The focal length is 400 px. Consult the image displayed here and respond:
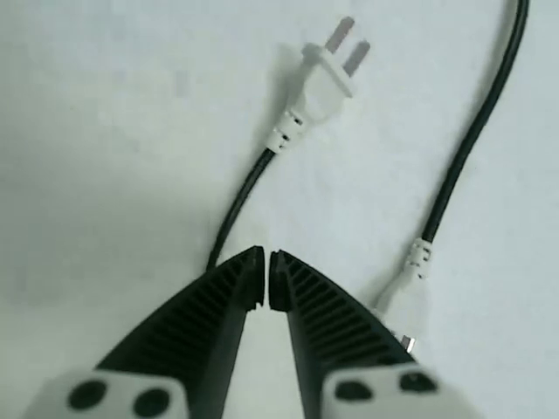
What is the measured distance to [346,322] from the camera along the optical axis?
0.308 ft

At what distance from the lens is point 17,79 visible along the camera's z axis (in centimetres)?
14.7

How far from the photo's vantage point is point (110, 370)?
0.266 ft

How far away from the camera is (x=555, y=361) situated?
178mm

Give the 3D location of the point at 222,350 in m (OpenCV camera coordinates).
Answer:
(-0.013, 0.036, 0.097)

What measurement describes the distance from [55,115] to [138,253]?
0.06 meters

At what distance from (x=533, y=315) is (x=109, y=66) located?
0.673 feet

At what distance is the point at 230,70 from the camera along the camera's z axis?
156 millimetres

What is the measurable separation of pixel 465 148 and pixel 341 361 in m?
0.12

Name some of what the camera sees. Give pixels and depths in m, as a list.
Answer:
- loose white two-prong plug (327, 73): 0.147 m

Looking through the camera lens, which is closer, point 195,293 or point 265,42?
point 195,293

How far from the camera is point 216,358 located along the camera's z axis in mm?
92

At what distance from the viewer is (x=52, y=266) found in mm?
150

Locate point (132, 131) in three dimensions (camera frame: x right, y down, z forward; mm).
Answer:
(-54, -28, 152)

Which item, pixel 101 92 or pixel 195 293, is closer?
pixel 195 293

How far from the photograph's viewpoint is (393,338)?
0.09m

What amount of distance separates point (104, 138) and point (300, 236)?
8.5 cm
